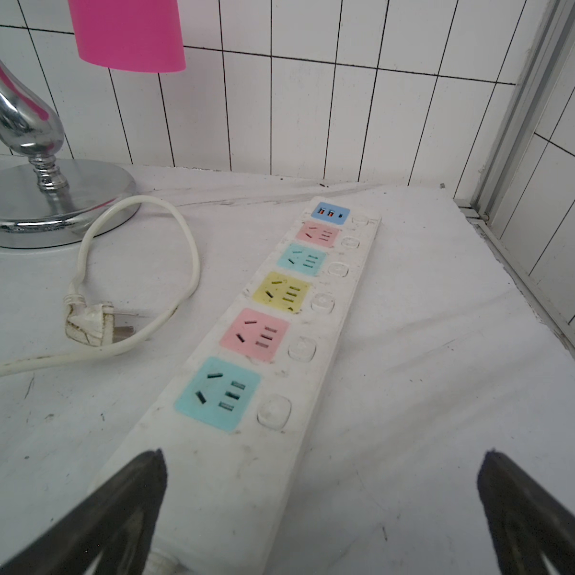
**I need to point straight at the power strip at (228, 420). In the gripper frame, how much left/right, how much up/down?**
left 0.048m, down 0.040m

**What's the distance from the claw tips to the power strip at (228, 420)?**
0.082m

